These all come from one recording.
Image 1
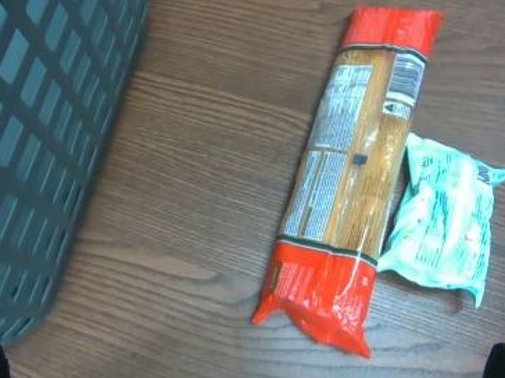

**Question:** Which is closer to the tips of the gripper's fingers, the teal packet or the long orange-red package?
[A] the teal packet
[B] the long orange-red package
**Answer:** B

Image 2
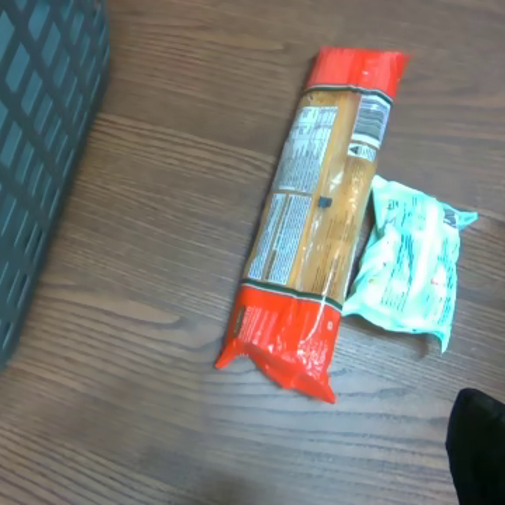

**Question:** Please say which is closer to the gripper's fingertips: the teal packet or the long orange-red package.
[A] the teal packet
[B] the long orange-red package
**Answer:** B

